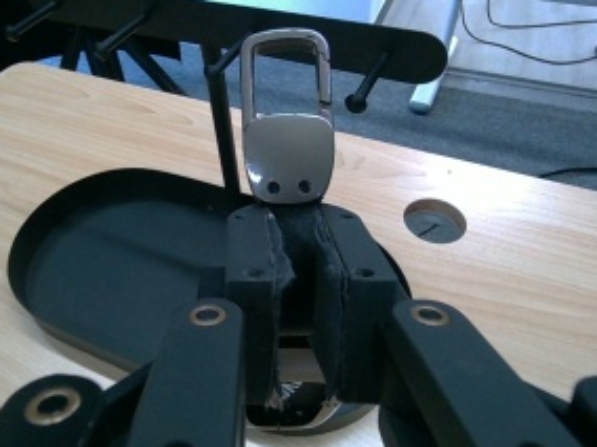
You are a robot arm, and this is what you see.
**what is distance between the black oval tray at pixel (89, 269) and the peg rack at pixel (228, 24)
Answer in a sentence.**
From the black oval tray at pixel (89, 269) to the peg rack at pixel (228, 24) it is 22.3 centimeters.

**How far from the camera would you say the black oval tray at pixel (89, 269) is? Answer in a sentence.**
The camera's distance to the black oval tray at pixel (89, 269) comes out to 34.5 centimeters.

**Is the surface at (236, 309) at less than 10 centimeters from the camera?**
yep

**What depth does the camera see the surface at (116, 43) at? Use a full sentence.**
The camera's distance to the surface at (116, 43) comes out to 22.1 centimeters.

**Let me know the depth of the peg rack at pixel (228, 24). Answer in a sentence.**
The range from the camera to the peg rack at pixel (228, 24) is 22.6 centimeters.

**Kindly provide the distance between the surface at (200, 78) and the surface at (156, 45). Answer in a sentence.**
Taking depth into account, the surface at (200, 78) and the surface at (156, 45) are 26.3 centimeters apart.

